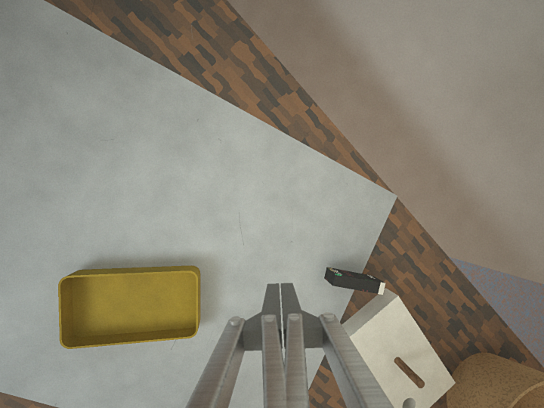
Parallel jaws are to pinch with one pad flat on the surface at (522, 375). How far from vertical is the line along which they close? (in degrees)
roughly 77 degrees
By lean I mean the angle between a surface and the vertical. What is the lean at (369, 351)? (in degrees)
roughly 90 degrees
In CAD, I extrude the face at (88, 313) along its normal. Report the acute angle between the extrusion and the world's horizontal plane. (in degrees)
roughly 90 degrees
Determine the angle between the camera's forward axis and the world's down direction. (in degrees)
roughly 10 degrees
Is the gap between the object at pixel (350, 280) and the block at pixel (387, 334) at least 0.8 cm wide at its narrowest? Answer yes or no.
yes
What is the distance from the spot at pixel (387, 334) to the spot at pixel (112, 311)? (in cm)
roughly 33.7 cm
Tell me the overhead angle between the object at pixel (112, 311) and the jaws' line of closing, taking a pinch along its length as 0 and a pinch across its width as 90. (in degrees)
roughly 4 degrees
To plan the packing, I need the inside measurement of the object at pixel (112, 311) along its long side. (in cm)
roughly 13.4 cm
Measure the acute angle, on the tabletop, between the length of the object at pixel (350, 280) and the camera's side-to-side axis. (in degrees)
roughly 13 degrees
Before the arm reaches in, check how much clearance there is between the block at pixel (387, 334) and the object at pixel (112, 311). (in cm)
roughly 17.0 cm
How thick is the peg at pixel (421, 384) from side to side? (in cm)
roughly 0.9 cm
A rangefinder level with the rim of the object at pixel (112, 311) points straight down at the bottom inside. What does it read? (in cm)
roughly 1.7 cm
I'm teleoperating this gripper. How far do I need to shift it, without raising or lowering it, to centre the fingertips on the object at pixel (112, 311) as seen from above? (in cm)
roughly 15.2 cm
